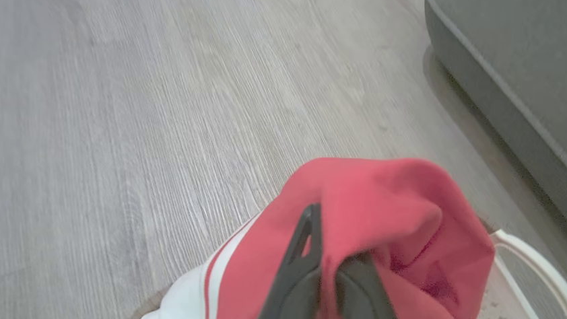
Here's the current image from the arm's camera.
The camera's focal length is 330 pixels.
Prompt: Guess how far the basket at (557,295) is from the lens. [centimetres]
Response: 19.1 centimetres

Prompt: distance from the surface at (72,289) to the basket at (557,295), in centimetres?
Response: 44.6 centimetres

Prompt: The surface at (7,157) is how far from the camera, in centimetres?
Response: 44.8 centimetres

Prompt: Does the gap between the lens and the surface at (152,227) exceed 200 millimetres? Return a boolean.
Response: true

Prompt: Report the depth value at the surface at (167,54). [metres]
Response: 0.534 metres

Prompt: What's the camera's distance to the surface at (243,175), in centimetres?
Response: 43.4 centimetres

